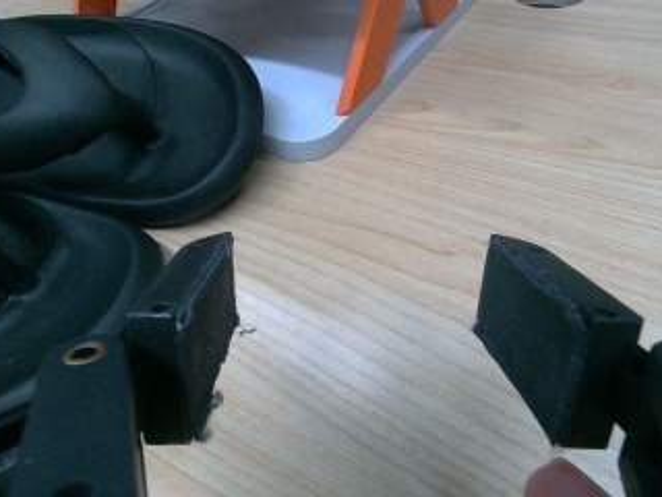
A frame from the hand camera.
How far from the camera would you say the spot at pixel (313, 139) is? 224 mm
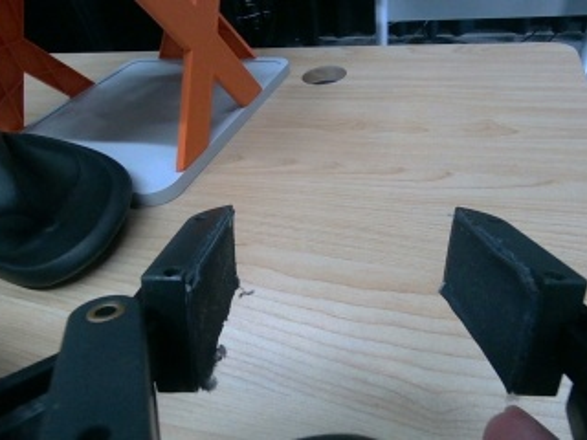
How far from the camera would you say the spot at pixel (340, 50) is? 495 mm
